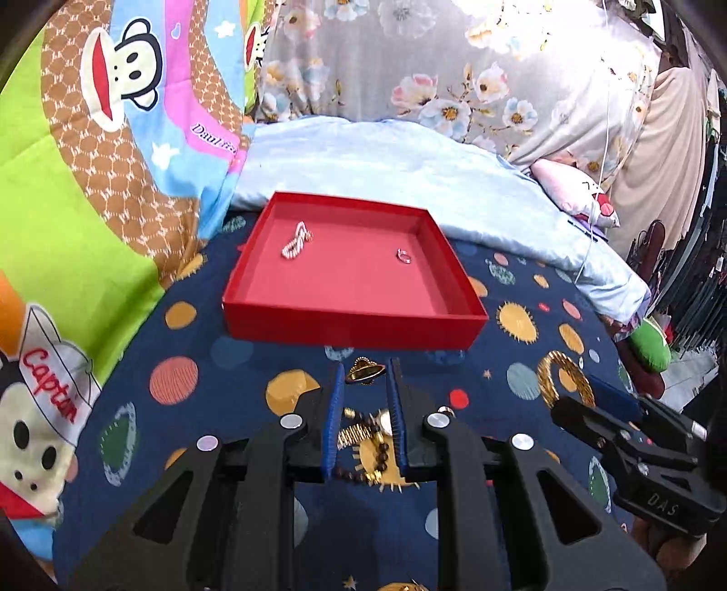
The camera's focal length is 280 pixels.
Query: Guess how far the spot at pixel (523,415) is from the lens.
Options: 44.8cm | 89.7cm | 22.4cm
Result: 22.4cm
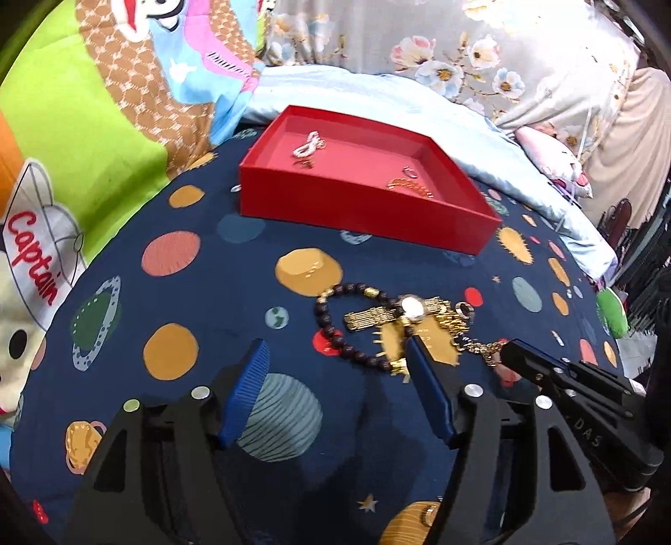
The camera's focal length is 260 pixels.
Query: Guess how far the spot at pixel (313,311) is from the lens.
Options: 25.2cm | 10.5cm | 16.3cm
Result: 16.3cm
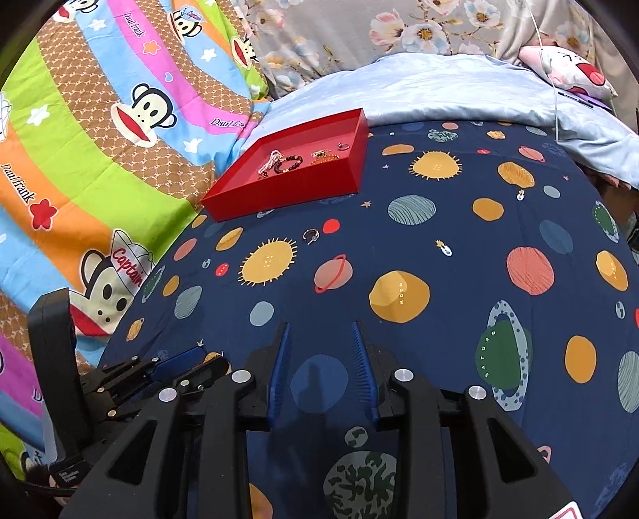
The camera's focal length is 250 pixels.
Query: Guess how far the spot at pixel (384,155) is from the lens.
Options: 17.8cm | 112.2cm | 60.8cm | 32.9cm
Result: 32.9cm
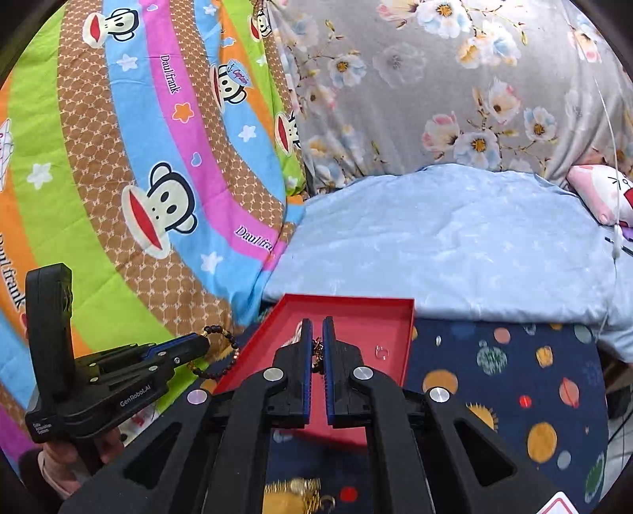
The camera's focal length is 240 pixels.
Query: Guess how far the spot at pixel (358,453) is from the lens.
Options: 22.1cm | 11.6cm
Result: 22.1cm
